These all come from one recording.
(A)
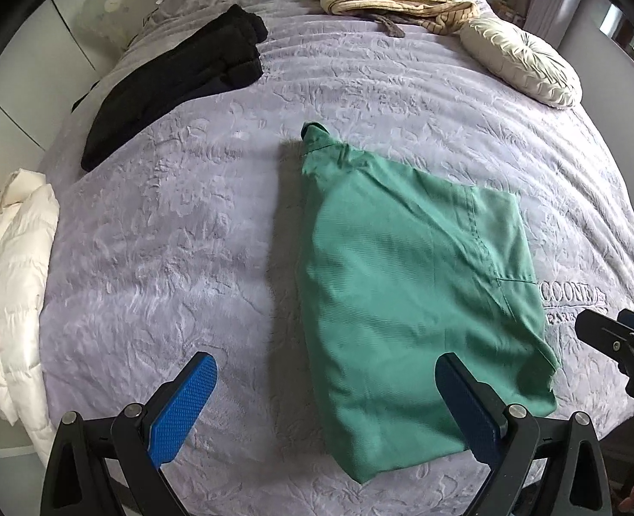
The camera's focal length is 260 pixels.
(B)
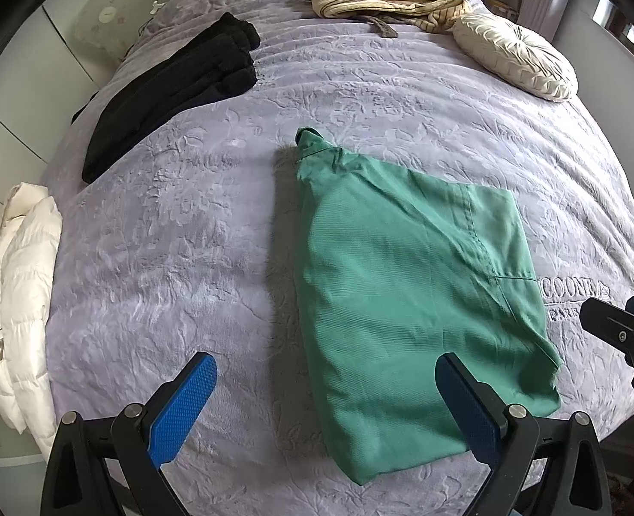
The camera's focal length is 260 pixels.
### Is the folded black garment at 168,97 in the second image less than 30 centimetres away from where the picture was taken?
No

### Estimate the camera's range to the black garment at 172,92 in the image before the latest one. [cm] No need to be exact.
The camera sees the black garment at 172,92 in the image before the latest one at a depth of 39 centimetres.

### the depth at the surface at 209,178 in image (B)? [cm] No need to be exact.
The distance from the camera to the surface at 209,178 in image (B) is 35 centimetres.

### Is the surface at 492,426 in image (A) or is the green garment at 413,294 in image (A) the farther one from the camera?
Between the surface at 492,426 in image (A) and the green garment at 413,294 in image (A), the greater distance from the camera belongs to the green garment at 413,294 in image (A).

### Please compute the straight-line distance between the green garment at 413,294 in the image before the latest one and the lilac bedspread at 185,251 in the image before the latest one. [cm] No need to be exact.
The green garment at 413,294 in the image before the latest one and the lilac bedspread at 185,251 in the image before the latest one are 27 centimetres apart.

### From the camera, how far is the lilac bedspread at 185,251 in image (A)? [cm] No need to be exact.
The z-distance from the camera to the lilac bedspread at 185,251 in image (A) is 31 centimetres.

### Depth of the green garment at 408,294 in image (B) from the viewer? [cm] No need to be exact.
The camera depth at the green garment at 408,294 in image (B) is 23 centimetres.

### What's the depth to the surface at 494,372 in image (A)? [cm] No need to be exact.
From where the picture was taken, the surface at 494,372 in image (A) is about 19 centimetres away.

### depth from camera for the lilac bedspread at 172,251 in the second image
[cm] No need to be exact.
Relative to the camera, the lilac bedspread at 172,251 in the second image sits at a depth of 32 centimetres.

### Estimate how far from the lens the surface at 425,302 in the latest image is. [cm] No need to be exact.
The surface at 425,302 in the latest image appears at a camera distance of 23 centimetres.

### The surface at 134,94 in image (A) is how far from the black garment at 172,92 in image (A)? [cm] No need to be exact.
The Euclidean distance from the black garment at 172,92 in image (A) to the surface at 134,94 in image (A) measures 10 centimetres.

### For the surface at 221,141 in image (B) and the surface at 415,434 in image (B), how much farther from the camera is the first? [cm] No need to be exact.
Along the optical axis, the surface at 221,141 in image (B) is offset behind the surface at 415,434 in image (B) by 20 centimetres.

